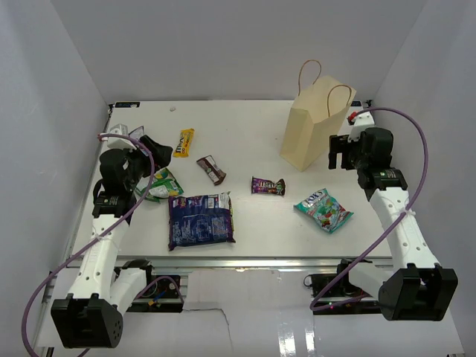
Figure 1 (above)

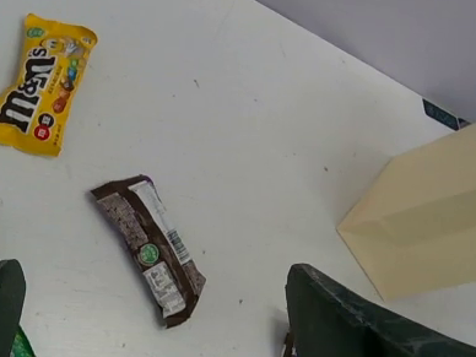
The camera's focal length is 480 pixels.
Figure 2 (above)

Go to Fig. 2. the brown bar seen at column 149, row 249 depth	40 centimetres
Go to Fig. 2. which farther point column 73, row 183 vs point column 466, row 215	Point column 466, row 215
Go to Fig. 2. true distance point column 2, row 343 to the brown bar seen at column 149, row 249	28 centimetres
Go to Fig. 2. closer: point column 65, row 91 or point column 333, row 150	Point column 65, row 91
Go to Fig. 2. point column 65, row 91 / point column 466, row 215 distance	41 centimetres
